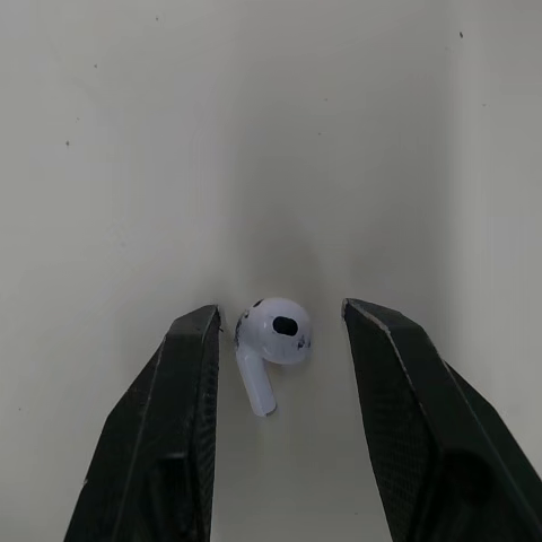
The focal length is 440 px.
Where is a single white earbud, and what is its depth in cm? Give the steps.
Position in the image: (274, 332)
Opposite edges: (236, 357), (306, 357)
Apparent span = 306 − 236 = 70 px
Real span ≈ 1.6 cm
Distance from the camera = focal length × real span ÷ apparent span = 440 × 1.6 ÷ 70 = 10.1 cm
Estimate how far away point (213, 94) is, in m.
0.10
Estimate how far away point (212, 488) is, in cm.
7.6
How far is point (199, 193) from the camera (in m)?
0.10
